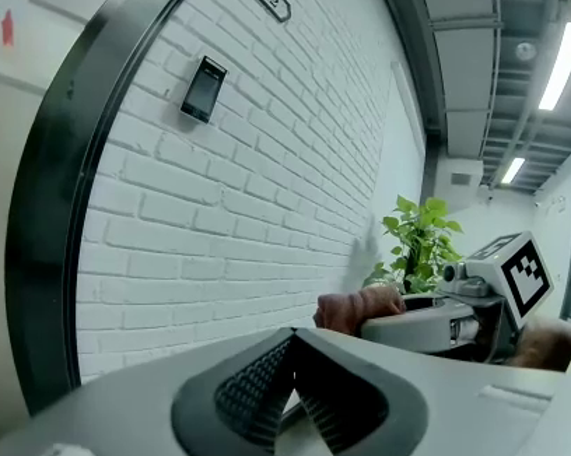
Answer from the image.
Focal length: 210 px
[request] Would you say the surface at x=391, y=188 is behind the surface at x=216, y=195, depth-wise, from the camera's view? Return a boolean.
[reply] true
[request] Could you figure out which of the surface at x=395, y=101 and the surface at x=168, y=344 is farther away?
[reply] the surface at x=395, y=101
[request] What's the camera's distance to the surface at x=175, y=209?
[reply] 1.5 feet
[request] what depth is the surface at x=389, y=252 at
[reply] 6.6 feet
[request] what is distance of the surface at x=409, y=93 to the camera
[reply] 5.3 feet
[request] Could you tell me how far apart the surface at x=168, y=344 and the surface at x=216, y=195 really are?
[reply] 1.4 feet
